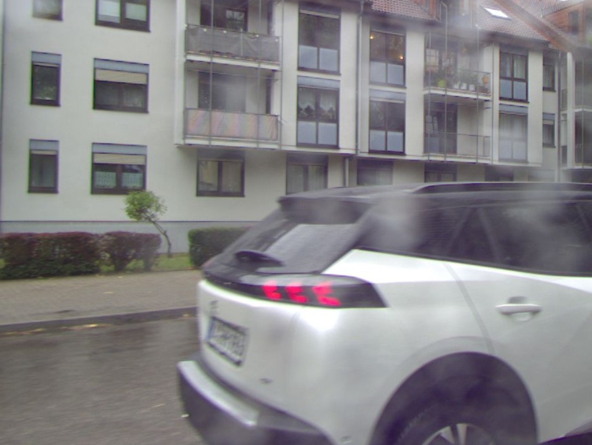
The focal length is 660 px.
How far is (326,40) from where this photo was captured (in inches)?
977

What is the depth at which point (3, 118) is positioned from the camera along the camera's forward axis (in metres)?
21.9

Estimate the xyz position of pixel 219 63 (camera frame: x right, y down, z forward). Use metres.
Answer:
(-2.63, -5.41, 23.83)

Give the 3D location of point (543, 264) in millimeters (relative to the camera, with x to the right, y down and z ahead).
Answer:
(1134, 189, 2935)

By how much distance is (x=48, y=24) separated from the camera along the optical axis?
2227 centimetres

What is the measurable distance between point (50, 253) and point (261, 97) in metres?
12.7

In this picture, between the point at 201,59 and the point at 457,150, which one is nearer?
the point at 201,59

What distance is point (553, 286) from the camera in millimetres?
2909

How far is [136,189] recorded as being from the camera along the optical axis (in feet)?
66.0

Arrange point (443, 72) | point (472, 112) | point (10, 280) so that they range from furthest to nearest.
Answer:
point (472, 112), point (443, 72), point (10, 280)

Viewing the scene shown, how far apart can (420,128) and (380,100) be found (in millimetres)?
2132

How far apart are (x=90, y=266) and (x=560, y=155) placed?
81.2ft

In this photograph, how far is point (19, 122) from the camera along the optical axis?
72.5ft

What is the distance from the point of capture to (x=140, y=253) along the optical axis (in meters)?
14.8

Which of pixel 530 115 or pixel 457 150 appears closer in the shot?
pixel 457 150

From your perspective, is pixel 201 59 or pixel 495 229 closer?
pixel 495 229

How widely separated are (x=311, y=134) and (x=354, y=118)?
5.87 feet

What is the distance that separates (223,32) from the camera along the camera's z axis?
22905 mm

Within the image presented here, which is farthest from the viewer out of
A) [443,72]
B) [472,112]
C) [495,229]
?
[472,112]

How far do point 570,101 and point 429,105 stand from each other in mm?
7585

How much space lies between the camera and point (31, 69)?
73.1 feet

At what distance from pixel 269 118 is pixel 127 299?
13.9 metres

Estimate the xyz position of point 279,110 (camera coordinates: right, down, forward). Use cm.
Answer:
(-55, -388, 2409)
